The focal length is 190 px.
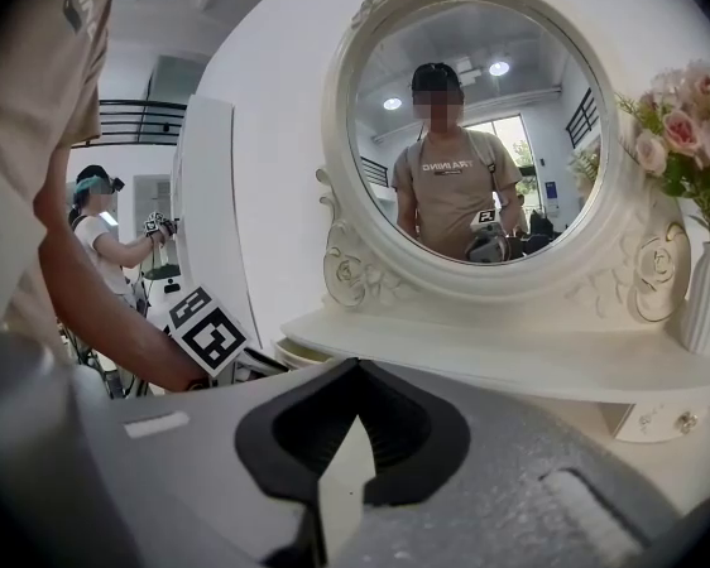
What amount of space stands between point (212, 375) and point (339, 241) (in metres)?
0.310

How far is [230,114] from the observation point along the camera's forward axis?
0.707 metres

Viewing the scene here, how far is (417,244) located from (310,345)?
239mm

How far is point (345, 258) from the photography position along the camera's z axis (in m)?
0.384

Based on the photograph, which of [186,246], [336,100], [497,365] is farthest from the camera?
[186,246]

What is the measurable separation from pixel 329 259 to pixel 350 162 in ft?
0.680

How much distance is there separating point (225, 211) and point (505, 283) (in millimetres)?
1074

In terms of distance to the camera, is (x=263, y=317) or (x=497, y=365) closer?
(x=497, y=365)

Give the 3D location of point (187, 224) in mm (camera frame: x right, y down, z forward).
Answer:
(-754, -255, 676)

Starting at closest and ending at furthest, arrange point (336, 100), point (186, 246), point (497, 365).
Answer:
point (497, 365), point (336, 100), point (186, 246)

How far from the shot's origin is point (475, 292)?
0.239 metres

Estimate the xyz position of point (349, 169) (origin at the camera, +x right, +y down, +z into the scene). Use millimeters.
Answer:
(-12, -218, 328)

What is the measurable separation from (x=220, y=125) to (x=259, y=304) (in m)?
0.968

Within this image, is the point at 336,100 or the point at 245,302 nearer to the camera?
the point at 336,100

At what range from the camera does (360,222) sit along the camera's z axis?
0.330m

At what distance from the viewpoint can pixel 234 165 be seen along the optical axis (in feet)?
2.540

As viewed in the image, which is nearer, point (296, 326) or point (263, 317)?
point (296, 326)

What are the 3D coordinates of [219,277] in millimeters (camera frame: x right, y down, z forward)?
(-647, -25, 806)

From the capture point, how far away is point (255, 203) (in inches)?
27.01

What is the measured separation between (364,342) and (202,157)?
3.585ft

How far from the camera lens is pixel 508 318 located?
231mm

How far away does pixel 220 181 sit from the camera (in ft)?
2.472

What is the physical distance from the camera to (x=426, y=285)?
28.5 centimetres
